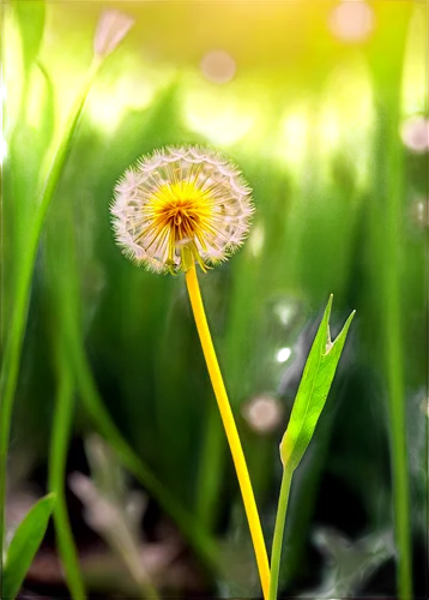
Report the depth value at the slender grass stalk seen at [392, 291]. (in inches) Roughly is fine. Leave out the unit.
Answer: 14
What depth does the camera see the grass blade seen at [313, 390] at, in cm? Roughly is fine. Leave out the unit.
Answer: 28
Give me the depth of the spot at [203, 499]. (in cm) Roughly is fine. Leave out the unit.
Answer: 34
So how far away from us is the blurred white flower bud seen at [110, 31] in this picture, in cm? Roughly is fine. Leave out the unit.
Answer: 34
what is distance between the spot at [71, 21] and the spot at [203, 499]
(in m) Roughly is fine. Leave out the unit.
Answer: 0.18
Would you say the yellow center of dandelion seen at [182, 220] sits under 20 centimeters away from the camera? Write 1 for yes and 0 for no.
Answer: 0
